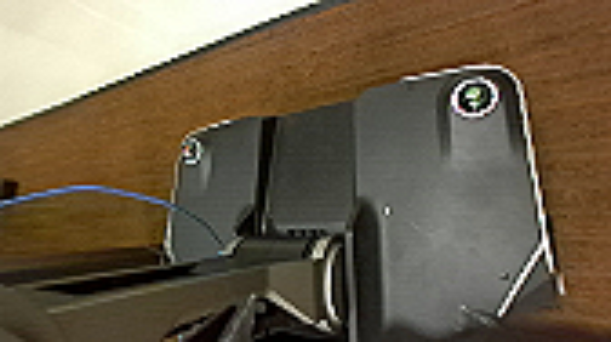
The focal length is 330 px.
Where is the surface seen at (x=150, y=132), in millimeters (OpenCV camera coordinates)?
(-520, -130, 1110)

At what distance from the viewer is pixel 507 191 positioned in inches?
16.12

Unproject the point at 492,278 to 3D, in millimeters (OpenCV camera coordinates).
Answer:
(225, 129, 395)

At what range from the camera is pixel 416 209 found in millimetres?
453

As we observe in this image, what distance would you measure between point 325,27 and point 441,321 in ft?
2.363

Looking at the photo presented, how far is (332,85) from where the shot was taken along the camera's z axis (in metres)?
0.805

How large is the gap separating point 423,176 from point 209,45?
869 millimetres

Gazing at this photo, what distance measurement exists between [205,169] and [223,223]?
132 mm

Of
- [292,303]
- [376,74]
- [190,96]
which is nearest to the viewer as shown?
[292,303]

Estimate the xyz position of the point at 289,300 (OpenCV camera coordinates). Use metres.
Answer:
(-0.017, 0.142, 0.361)

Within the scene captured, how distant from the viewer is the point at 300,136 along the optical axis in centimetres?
63.6

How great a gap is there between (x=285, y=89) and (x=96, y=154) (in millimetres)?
854

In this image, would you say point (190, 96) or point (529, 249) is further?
point (190, 96)

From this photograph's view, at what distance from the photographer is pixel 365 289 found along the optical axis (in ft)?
1.484

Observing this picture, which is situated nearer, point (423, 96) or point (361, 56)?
point (423, 96)

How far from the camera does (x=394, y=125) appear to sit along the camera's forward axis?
494 mm

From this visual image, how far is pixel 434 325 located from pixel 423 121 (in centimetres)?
27.2

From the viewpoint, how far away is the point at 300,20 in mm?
885

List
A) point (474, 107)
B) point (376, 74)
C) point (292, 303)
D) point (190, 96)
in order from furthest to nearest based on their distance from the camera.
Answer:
point (190, 96) > point (376, 74) > point (474, 107) > point (292, 303)

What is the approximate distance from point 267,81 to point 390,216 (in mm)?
591

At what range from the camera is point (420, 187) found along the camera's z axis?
458mm

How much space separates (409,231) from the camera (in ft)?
1.475
